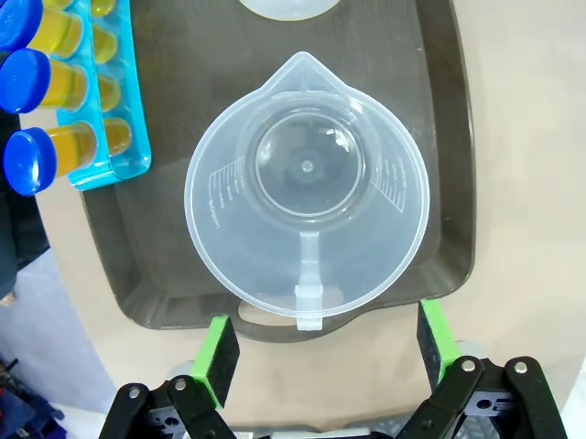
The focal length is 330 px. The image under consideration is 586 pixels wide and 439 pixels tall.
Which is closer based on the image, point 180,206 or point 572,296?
point 180,206

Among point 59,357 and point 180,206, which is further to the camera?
point 59,357

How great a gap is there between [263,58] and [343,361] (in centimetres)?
26.6

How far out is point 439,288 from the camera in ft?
0.781

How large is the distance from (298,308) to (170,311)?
17.2cm

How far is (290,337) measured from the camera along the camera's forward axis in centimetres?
23.9

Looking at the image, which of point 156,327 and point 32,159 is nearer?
point 32,159

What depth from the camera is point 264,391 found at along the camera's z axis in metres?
0.310

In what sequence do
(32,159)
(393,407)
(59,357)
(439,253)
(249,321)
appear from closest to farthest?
(32,159)
(439,253)
(249,321)
(393,407)
(59,357)

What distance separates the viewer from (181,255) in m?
0.259

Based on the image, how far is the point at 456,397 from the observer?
0.244 ft

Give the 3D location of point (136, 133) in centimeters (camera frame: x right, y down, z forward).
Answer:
(-11.2, -6.5, 21.1)

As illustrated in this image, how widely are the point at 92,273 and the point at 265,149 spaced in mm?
204

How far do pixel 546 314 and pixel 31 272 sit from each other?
1988 millimetres

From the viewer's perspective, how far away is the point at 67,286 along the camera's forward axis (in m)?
0.281

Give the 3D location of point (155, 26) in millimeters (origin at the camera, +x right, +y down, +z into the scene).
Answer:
(-104, -148, 201)

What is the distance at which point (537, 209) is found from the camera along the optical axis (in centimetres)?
24.0

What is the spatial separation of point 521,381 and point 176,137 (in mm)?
244

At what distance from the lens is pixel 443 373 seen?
0.303ft

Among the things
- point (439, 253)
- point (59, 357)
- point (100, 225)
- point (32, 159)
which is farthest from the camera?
point (59, 357)

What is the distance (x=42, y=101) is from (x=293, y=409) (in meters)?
0.347

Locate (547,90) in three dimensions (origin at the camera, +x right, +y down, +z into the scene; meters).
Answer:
(0.212, -0.114, 0.206)

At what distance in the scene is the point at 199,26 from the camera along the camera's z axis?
0.661 ft
